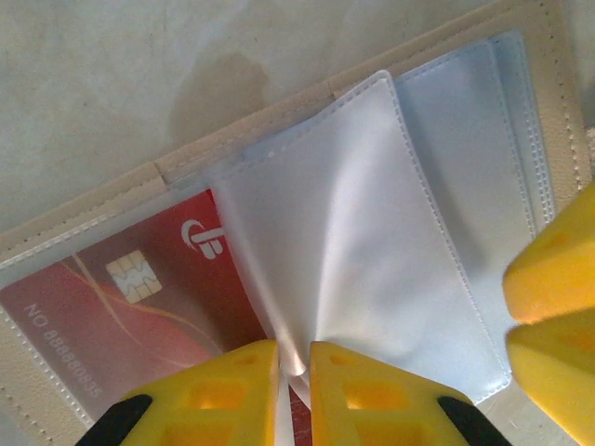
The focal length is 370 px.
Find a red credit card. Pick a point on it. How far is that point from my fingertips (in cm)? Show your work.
Where the fingertips would meet: at (294, 359), depth ≈ 9.4 cm
Red credit card: at (150, 302), depth ≈ 8.9 cm
Ahead = object depth − fingertip depth = 8.9 − 9.4 = -0.5 cm
Right of the fingertips ≈ -3.5 cm
Down from the fingertips ≈ -1.6 cm
Straight-line distance = √(ahead² + right² + down²) = √((-0.5)² + (-3.5)² + (-1.6)²) = 3.9 cm
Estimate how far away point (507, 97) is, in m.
0.095
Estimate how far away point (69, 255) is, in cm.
8.5
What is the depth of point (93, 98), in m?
0.078
